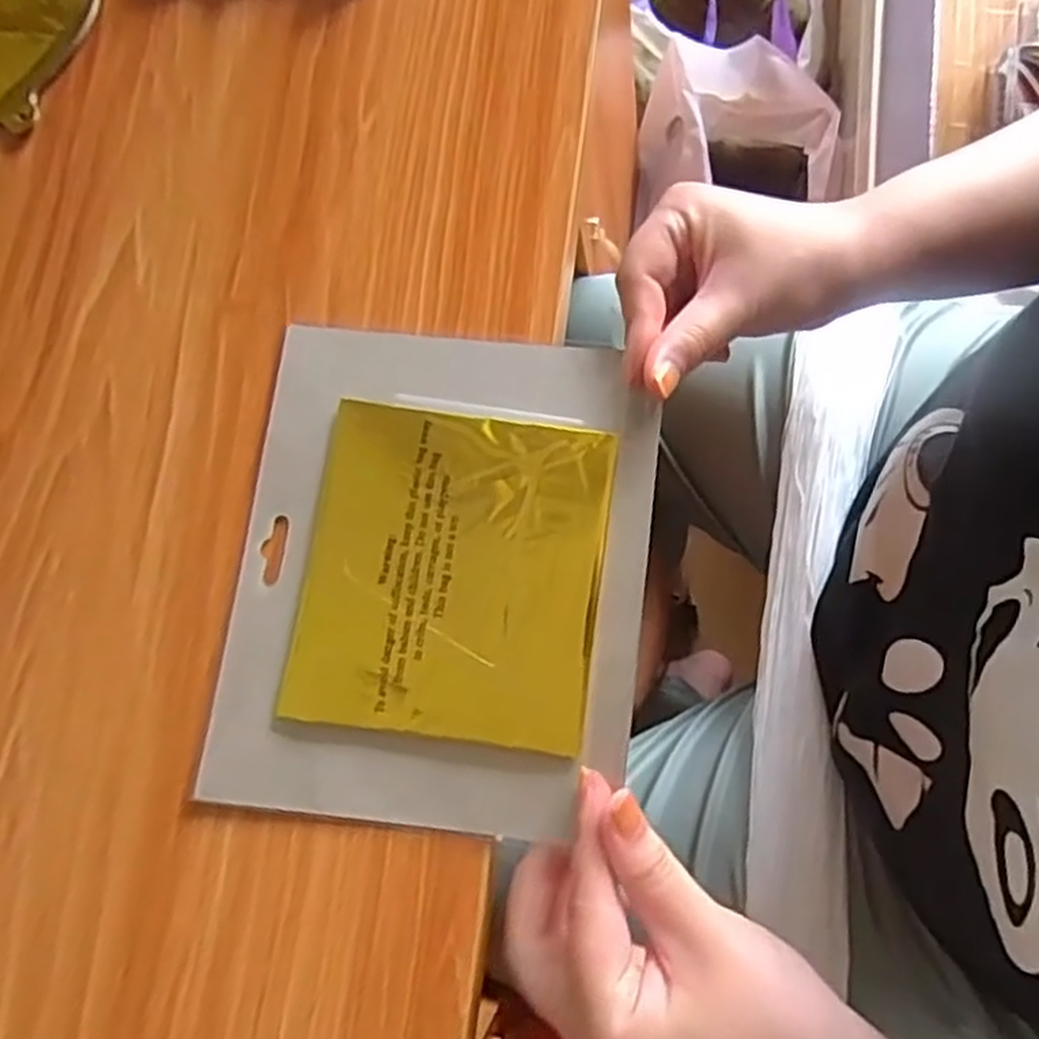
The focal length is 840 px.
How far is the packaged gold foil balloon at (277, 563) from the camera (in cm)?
33.3
